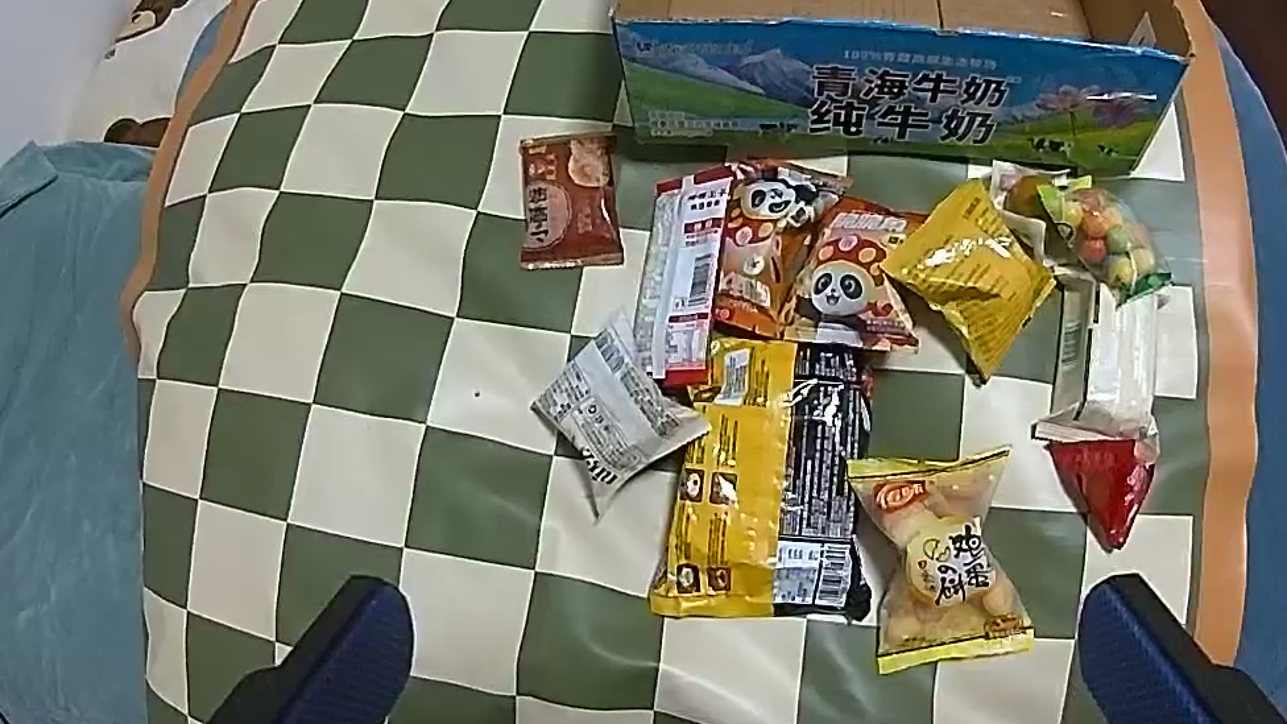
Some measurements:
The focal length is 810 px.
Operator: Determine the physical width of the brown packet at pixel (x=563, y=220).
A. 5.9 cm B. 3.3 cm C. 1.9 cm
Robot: A
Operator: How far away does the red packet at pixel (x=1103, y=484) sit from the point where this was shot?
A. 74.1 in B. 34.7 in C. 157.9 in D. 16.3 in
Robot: D
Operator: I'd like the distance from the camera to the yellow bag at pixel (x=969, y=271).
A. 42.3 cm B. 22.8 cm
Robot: A
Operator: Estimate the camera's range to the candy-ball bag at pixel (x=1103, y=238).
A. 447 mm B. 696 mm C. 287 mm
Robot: A
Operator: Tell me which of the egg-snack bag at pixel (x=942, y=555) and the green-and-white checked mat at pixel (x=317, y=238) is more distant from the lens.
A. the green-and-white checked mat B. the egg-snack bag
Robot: A
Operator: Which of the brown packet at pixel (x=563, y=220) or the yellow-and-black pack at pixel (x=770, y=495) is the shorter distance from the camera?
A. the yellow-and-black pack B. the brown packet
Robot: A
